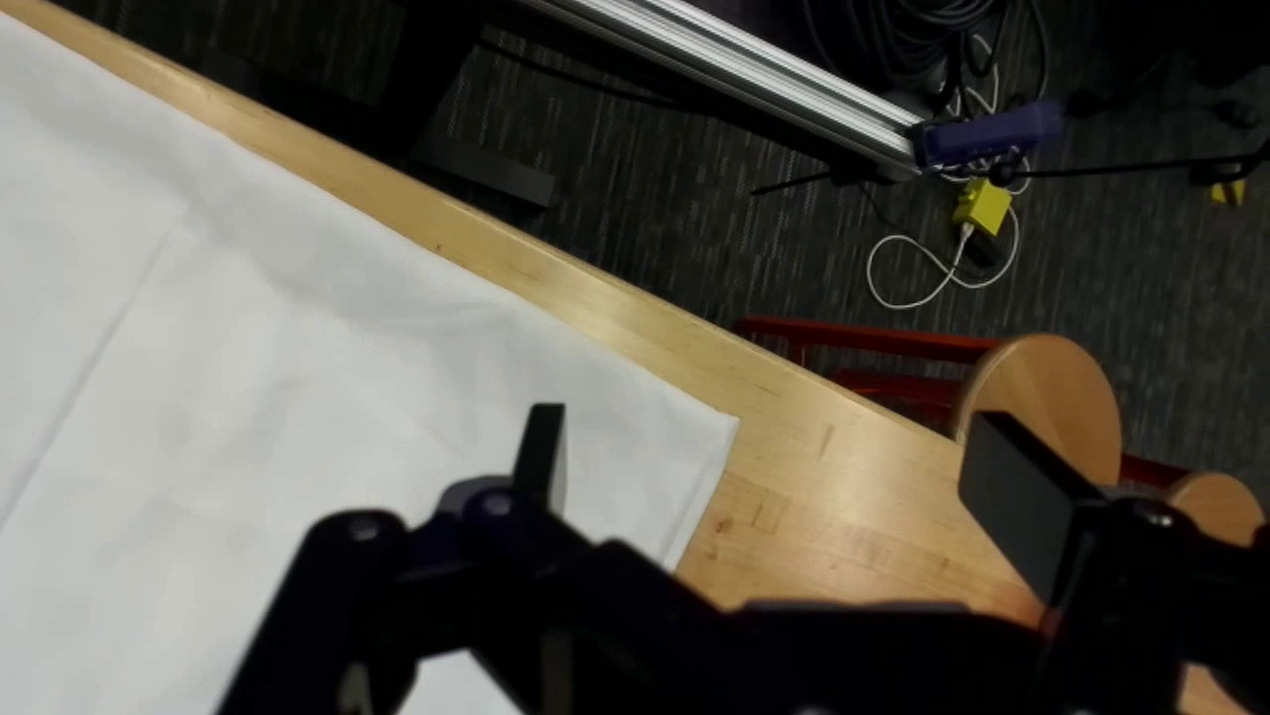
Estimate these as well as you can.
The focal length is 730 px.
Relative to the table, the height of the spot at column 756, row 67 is 4.3 centimeters.
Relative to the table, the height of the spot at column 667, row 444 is 1.8 centimeters.
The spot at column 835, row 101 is 4.5 centimeters above the table.
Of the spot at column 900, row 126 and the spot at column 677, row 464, the spot at column 677, row 464 is lower.
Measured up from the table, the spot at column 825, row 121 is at 4.3 centimeters.
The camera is 38.6 centimeters above the table.
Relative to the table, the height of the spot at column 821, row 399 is 0.0 centimeters.
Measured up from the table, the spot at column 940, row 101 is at 3.8 centimeters.
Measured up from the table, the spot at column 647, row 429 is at 1.6 centimeters.
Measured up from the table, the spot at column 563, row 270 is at 0.0 centimeters.
